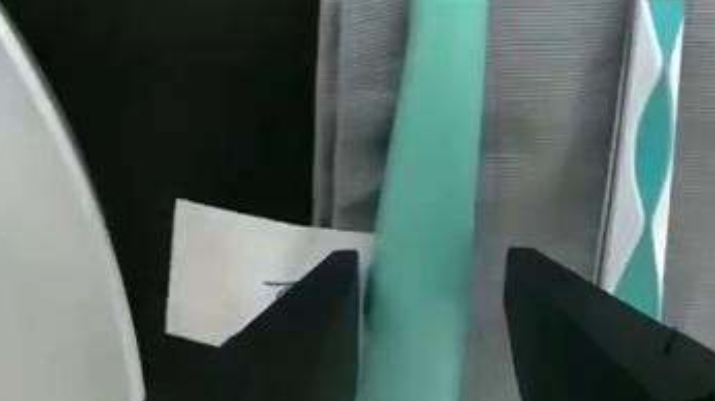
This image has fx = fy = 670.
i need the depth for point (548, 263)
Point (548, 263) lies at roughly 3.8 inches from the camera.
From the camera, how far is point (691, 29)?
The camera is separated from point (691, 29) by 4.1 inches.
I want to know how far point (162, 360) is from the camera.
Relative to the camera, point (162, 360) sits at a depth of 5.1 inches.
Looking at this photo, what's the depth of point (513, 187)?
Judging by eye, point (513, 187) is 4.4 inches from the camera.
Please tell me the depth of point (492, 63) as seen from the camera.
The camera's distance to point (492, 63) comes out to 4.1 inches.
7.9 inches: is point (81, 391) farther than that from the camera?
No
